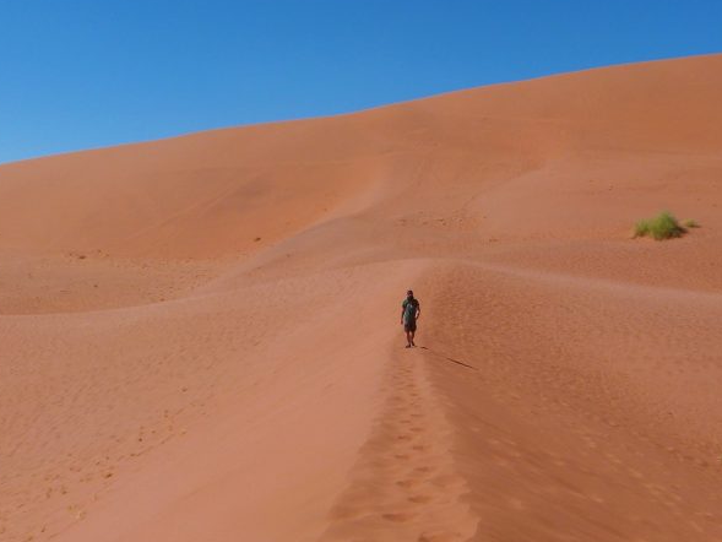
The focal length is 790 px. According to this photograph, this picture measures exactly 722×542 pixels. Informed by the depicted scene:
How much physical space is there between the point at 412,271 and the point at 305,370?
22.6 feet

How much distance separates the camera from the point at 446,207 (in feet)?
120

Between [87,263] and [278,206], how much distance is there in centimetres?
1068

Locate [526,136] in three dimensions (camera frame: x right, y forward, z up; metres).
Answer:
(10.29, 48.55, 8.33)

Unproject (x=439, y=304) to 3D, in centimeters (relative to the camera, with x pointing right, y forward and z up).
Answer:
(158, 1574, -68)

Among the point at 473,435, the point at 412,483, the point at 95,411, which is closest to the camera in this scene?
the point at 412,483

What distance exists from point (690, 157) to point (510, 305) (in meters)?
27.3

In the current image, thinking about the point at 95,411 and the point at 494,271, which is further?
the point at 494,271

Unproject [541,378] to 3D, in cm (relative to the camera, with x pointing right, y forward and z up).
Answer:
(284, 1221, -169)

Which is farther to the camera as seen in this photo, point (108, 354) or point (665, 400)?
point (108, 354)

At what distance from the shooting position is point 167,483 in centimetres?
829

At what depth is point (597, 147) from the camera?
4454 cm

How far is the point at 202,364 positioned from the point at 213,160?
3765 centimetres

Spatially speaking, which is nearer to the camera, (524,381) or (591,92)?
(524,381)

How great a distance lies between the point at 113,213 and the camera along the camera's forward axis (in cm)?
4693

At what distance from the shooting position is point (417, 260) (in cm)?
2166

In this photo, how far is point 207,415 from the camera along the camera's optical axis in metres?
12.6

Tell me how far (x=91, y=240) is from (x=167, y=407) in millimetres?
31506

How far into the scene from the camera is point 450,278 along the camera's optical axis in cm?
1789

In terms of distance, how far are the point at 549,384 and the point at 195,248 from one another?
1235 inches

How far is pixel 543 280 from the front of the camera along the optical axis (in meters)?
19.9

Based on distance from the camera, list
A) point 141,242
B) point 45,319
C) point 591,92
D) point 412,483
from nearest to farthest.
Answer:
point 412,483 < point 45,319 < point 141,242 < point 591,92

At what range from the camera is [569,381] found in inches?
490
